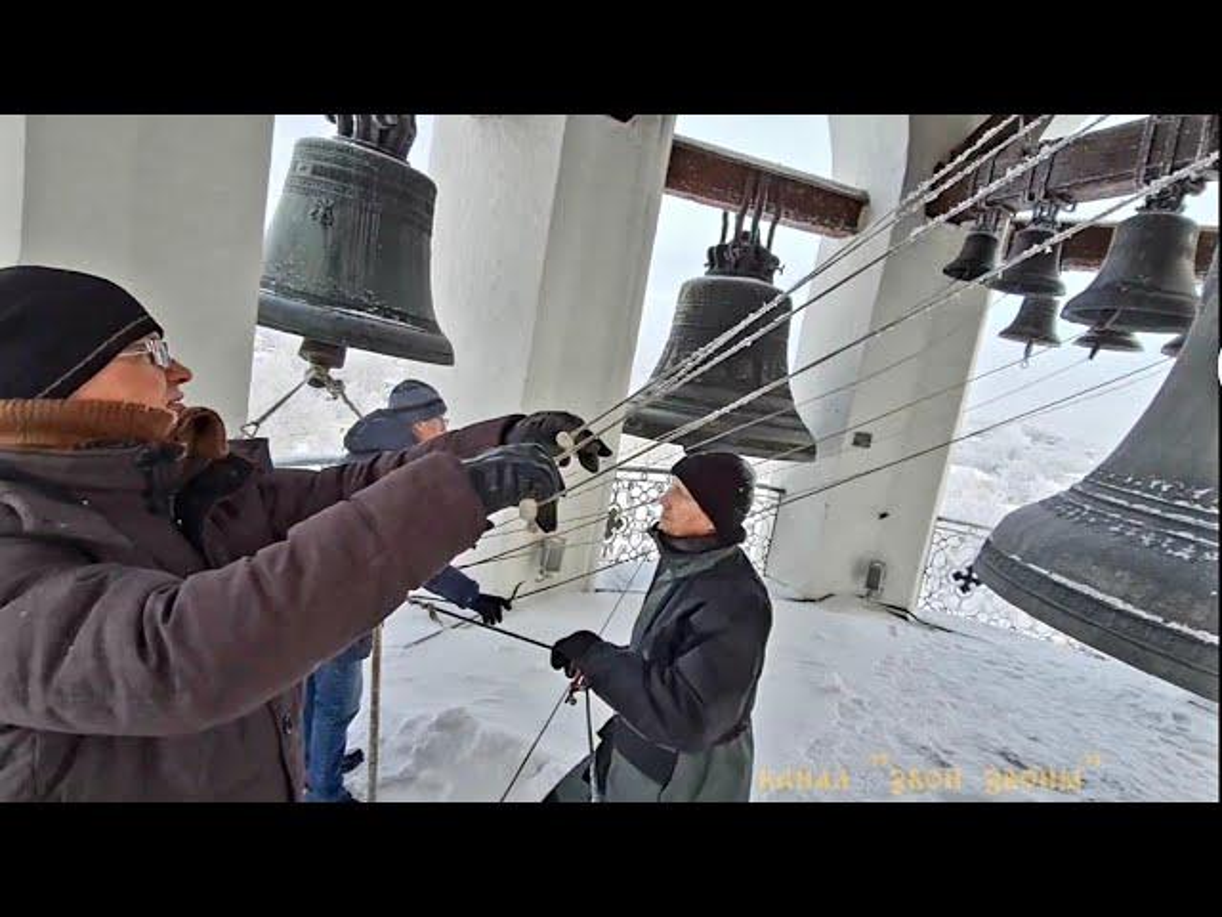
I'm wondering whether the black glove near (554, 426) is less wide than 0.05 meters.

No

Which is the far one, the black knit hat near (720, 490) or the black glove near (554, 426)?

black knit hat

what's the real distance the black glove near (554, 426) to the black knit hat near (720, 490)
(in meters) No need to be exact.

0.5

